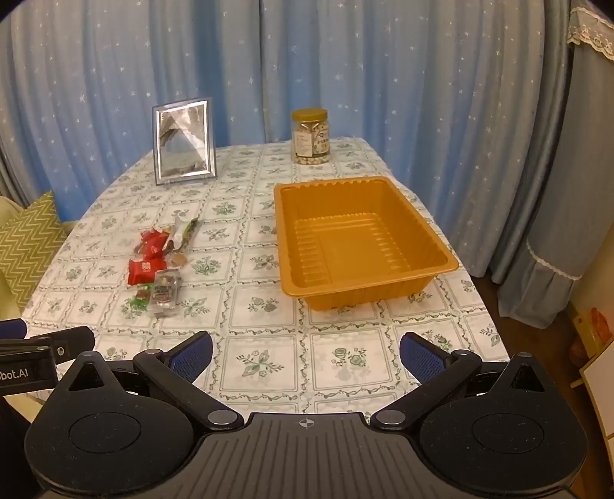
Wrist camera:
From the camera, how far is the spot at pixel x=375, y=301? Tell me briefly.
From the viewpoint of this photo, the spot at pixel x=375, y=301 is 14.3 in away.
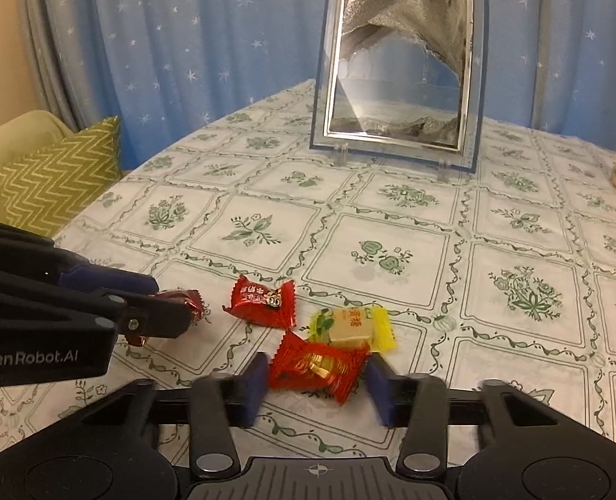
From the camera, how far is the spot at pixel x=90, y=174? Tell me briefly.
From the viewpoint of this photo, the spot at pixel x=90, y=174 is 28.3 in away.
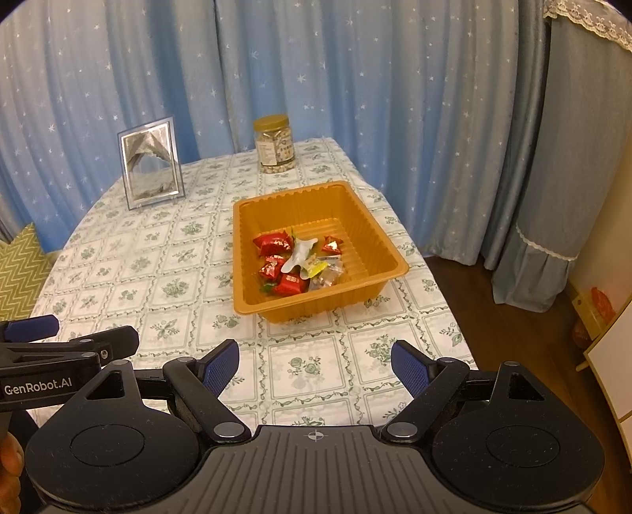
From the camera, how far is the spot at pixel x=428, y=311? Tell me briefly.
From the viewpoint of this photo, the spot at pixel x=428, y=311 is 15.0 in away.
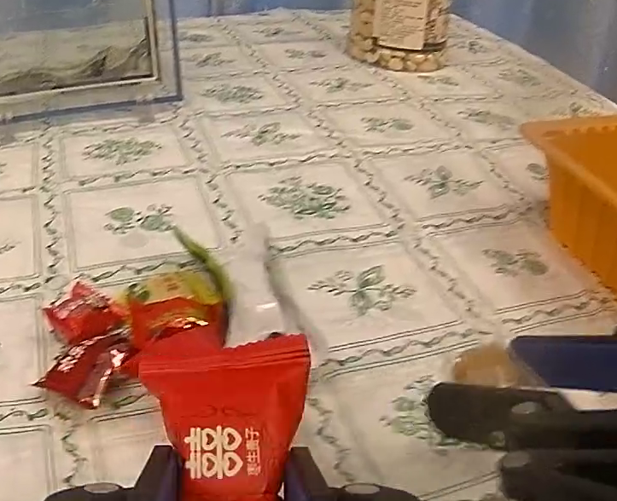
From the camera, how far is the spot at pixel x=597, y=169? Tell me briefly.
From the viewpoint of this photo, the spot at pixel x=597, y=169 is 15.6 in away.
